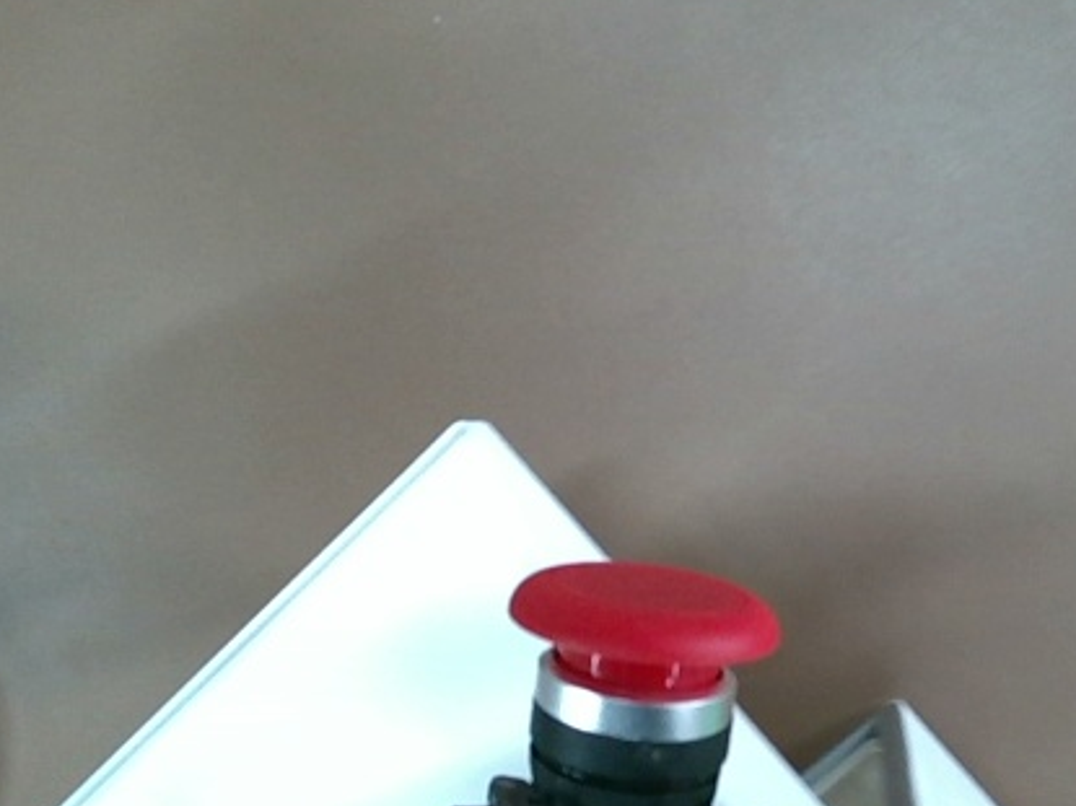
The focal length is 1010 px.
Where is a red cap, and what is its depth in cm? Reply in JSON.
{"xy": [636, 628], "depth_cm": 14.3}
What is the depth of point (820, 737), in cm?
43.5
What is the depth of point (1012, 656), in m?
0.417
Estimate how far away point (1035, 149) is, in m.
0.383
